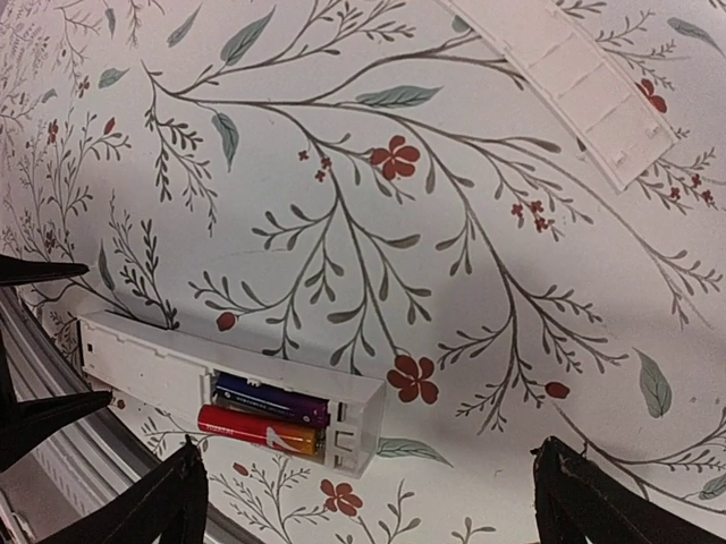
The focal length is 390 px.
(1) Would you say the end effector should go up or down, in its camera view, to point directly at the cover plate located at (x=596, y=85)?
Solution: up
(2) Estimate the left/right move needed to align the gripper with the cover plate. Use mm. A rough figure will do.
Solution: right 72 millimetres
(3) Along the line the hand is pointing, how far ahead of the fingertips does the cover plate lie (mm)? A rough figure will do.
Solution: 51 millimetres
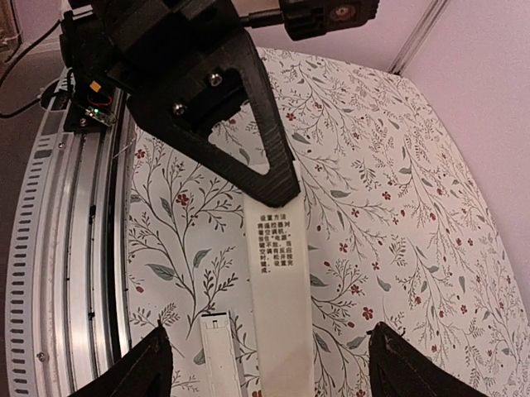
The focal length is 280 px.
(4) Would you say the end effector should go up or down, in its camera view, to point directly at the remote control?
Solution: down
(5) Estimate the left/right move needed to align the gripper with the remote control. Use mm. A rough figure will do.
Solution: left 43 millimetres
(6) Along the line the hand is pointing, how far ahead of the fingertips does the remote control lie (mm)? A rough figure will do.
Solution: 86 millimetres
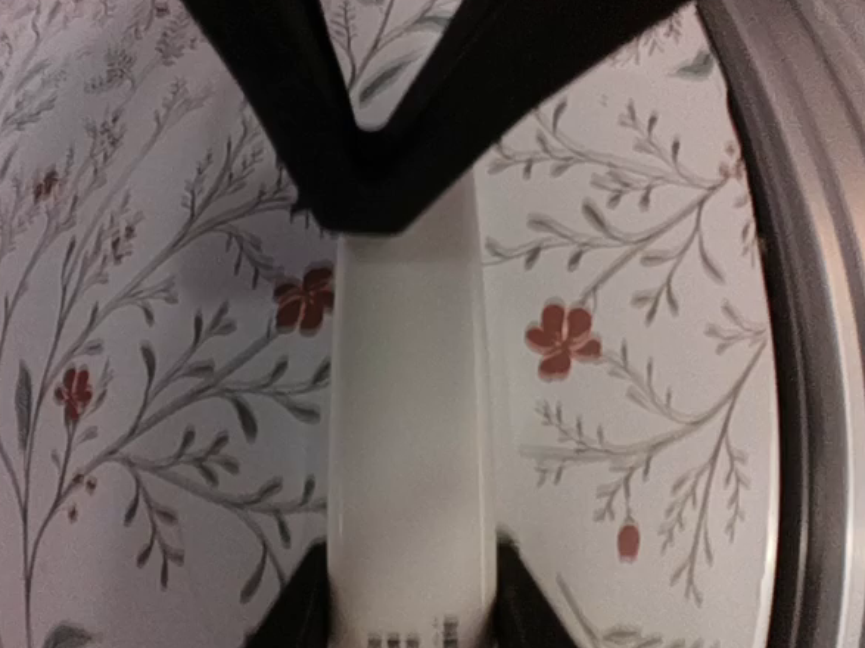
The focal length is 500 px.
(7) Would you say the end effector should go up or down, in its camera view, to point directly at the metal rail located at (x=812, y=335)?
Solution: up
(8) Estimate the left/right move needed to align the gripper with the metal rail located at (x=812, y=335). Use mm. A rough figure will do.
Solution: right 113 millimetres
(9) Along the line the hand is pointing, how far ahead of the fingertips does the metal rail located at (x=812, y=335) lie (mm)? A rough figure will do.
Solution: 35 millimetres
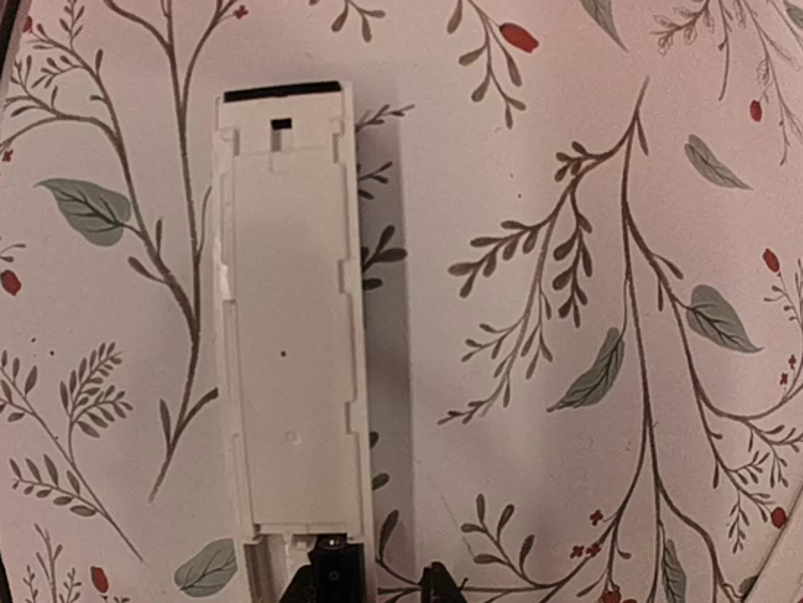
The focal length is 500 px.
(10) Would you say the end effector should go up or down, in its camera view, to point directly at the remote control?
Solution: up
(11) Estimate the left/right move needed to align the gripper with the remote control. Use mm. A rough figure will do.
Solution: left 15 millimetres
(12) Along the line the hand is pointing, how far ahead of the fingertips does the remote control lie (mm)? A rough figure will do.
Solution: 17 millimetres
